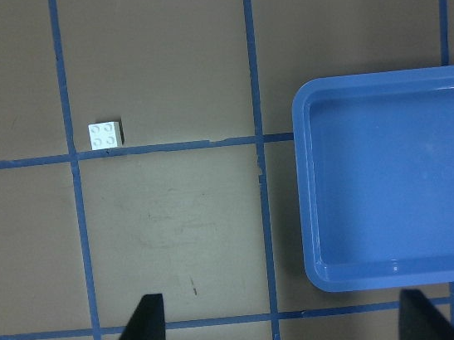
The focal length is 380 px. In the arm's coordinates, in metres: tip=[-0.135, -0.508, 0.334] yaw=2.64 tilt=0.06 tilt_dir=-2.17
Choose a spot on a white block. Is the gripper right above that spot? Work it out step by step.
White block: at (105, 135)
Where the gripper would land: (259, 193)
Offset right in the picture ≈ -0.188 m
Offset up in the picture ≈ 0.079 m
Picture right, in the arm's axes = (cos(yaw), sin(yaw)) = (cos(2.64), sin(2.64)) = (-0.877, 0.481)
Picture up, in the arm's axes = (-sin(yaw), cos(yaw)) = (-0.481, -0.877)
Move = offset right × picture right + offset up × picture up = -0.188 × (-0.877, 0.481) + 0.079 × (-0.481, -0.877) = (0.127, -0.160) m
Target = tip + move = (-0.135, -0.508) + (0.127, -0.160) = (-0.008, -0.668) m
Length of the move = √(0.127² + (-0.160)²) = 0.204 m
Lined up (within 0.02 m)? 0.204 ≥ 0.02, so no
